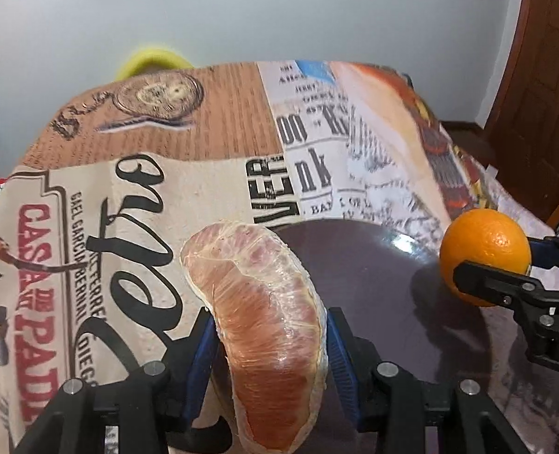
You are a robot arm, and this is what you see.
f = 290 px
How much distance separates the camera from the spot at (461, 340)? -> Somewhere near 6.2in.
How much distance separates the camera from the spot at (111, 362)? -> Somewhere near 5.6in.
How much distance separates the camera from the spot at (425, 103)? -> Somewhere near 16.6in.
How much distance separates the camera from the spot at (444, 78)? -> Somewhere near 52.7in.
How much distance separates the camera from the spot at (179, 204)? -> Somewhere near 9.7in.
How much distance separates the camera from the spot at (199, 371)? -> Somewhere near 3.2in.
